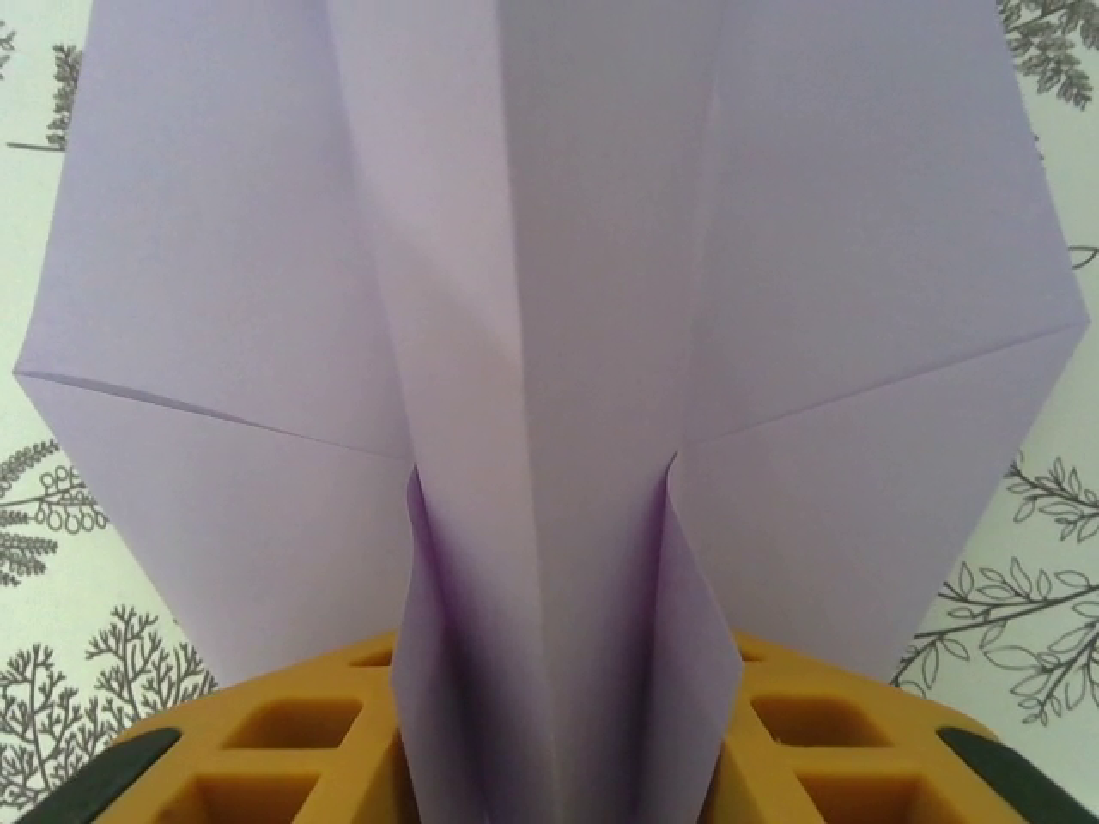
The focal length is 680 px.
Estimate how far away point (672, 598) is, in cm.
8.4
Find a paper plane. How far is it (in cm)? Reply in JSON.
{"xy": [567, 292], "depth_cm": 7.9}
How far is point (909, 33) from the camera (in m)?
0.091
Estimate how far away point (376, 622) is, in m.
0.095
